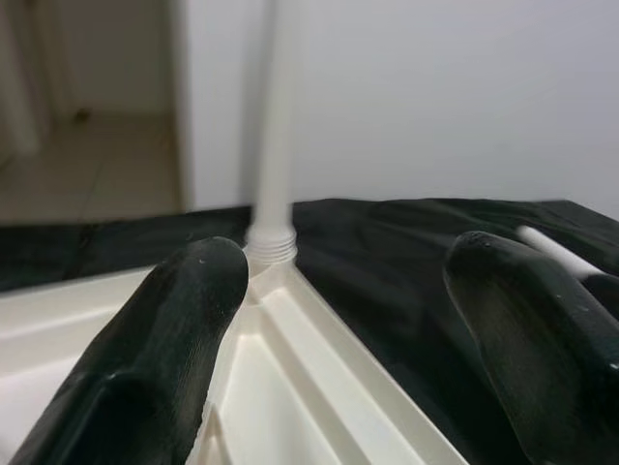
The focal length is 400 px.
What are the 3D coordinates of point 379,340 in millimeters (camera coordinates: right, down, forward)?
(63, 101, 367)

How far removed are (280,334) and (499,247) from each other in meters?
0.29

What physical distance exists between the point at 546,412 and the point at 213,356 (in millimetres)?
61

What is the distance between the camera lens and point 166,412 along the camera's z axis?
0.198 feet

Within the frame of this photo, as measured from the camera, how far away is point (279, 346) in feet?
1.13

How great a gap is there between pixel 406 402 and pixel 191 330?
0.866 feet

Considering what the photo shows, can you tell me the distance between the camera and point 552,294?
66 millimetres

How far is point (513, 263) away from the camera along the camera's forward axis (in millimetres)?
75

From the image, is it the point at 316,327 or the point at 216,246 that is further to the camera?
the point at 316,327

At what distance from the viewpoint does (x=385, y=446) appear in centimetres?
26.6

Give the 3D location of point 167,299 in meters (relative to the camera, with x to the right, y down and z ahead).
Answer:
(-0.024, 0.012, 0.067)

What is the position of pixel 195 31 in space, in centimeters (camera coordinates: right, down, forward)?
(-12.8, -22.1, 43.7)

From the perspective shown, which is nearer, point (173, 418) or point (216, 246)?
point (173, 418)

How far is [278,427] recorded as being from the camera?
0.923 feet

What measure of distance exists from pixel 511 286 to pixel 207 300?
57mm

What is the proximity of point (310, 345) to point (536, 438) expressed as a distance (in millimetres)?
289

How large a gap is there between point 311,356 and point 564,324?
0.951 ft

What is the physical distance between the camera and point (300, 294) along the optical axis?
1.268 feet

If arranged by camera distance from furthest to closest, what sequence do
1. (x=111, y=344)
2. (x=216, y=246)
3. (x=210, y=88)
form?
1. (x=210, y=88)
2. (x=216, y=246)
3. (x=111, y=344)

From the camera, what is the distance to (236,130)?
482mm

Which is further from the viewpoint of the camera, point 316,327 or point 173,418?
point 316,327

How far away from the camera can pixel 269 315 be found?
36.5cm

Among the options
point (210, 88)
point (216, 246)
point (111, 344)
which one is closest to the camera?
point (111, 344)
